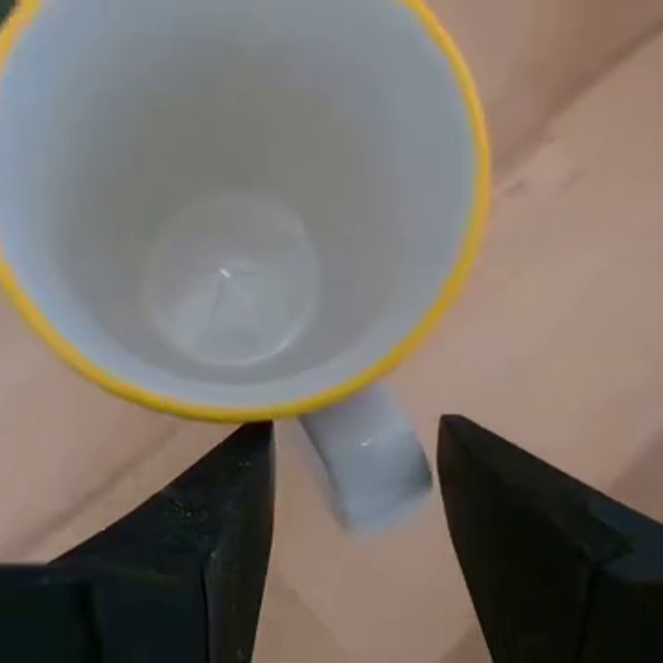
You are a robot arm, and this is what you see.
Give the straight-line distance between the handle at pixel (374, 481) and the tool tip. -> 0.4 in
